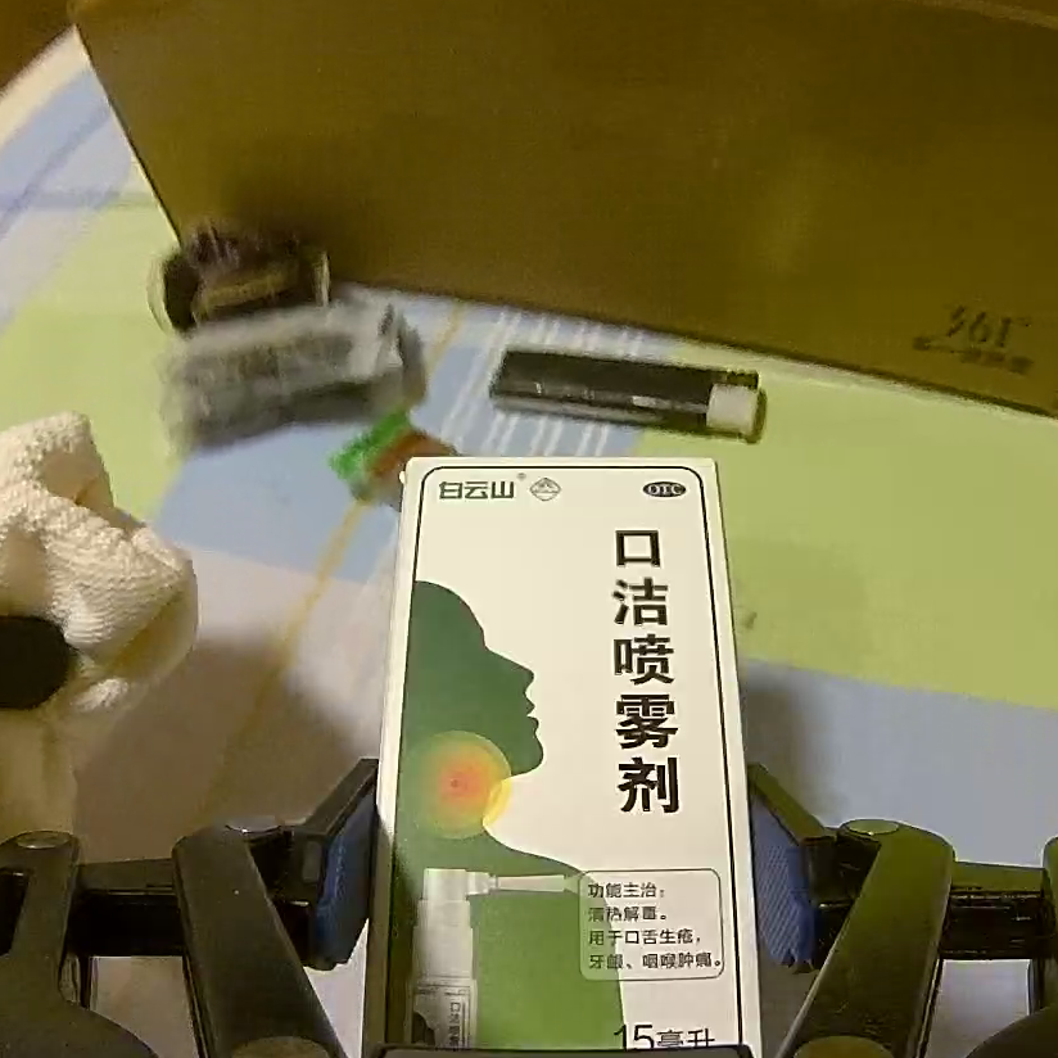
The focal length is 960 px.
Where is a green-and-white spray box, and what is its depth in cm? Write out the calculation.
Position in the image: (564, 732)
Opposite edges: (382, 749), (742, 759)
Apparent span = sqrt((742 - 382)**2 + (759 - 749)**2) = 360 px
Real span ~ 4.9 cm
Depth = focal length * real span / apparent span = 960 * 4.9 / 360 = 13.1 cm
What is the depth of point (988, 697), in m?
0.224
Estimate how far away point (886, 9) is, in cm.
18.5
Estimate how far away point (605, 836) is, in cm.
12.2
